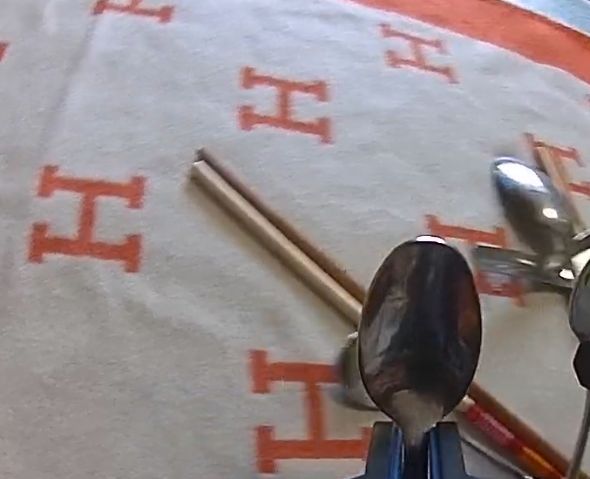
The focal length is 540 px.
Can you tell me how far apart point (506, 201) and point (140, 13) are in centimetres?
22.6

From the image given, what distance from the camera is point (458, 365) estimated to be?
12.1 cm

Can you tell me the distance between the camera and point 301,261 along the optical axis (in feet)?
0.699

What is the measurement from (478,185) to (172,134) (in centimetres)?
15.6

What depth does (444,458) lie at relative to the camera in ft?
0.321

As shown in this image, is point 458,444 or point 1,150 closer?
point 458,444

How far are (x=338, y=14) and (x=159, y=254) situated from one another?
0.653 feet

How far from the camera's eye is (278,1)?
30.7 cm

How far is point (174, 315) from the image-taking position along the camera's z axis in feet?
0.634

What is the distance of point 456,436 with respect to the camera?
0.349 feet

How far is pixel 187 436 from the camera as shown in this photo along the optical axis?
6.76 inches

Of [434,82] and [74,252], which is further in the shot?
[434,82]

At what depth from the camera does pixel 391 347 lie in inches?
5.00

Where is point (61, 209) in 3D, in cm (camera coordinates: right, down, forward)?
(-9.5, -1.4, 20.2)

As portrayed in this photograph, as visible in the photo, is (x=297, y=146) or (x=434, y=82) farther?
(x=434, y=82)

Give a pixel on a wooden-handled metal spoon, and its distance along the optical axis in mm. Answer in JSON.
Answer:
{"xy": [422, 337], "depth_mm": 123}

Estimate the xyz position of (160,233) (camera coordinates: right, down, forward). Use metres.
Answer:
(-0.053, -0.003, 0.209)

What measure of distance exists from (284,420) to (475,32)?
12.04 inches
